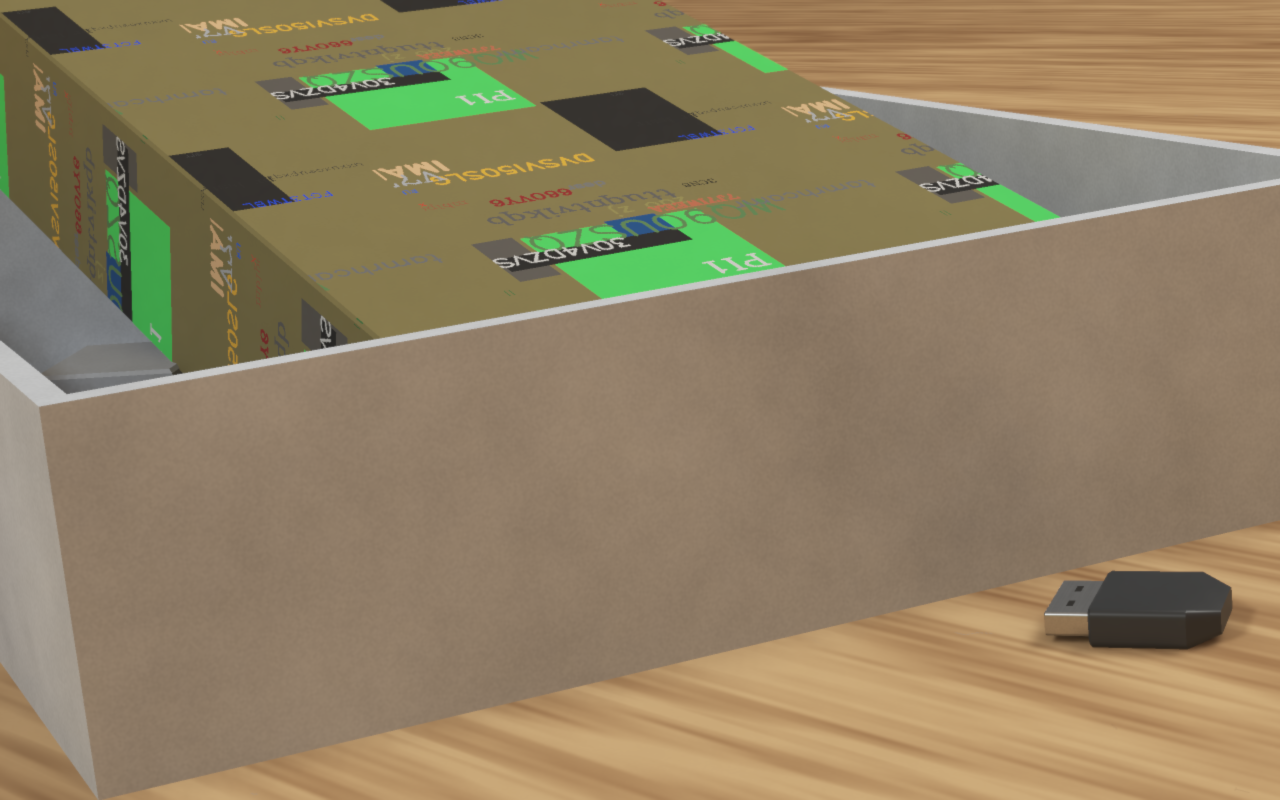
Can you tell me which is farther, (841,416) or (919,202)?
(919,202)

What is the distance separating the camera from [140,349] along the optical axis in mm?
691

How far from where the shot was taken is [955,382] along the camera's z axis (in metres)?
0.544

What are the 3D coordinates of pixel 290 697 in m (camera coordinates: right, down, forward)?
(-0.066, 0.056, 0.497)

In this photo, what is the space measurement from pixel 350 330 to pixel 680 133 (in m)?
0.146

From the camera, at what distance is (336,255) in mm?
599

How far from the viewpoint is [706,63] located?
73.8 centimetres

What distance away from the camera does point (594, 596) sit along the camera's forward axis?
0.519 metres

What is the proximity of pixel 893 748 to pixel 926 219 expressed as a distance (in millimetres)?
201

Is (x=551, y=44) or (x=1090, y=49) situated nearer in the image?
(x=551, y=44)

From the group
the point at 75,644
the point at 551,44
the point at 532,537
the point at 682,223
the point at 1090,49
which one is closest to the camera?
the point at 75,644

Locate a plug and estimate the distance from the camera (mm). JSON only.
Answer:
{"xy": [1141, 609], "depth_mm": 509}

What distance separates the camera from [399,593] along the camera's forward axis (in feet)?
1.648

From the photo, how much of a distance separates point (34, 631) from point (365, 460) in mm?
80

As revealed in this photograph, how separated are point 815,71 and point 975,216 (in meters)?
0.904

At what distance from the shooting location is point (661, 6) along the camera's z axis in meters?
0.784

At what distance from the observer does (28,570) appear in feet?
1.683

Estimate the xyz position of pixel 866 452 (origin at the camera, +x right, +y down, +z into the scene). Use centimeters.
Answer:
(4.6, 1.1, 53.9)
